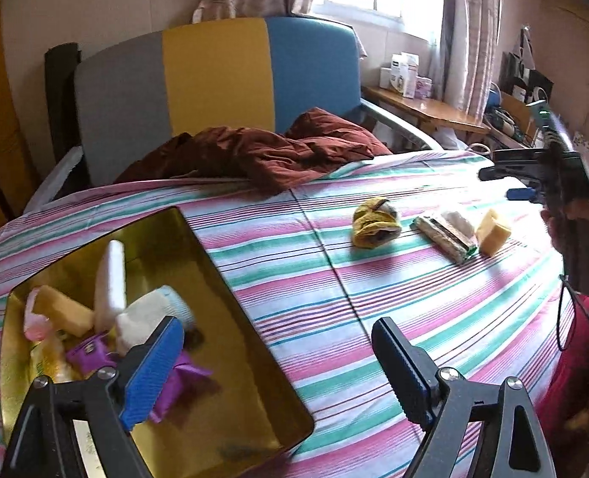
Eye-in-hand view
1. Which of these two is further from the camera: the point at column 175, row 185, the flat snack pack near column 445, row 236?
point at column 175, row 185
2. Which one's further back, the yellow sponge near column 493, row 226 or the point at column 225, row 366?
yellow sponge near column 493, row 226
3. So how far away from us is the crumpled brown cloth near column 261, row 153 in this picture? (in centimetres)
38.0
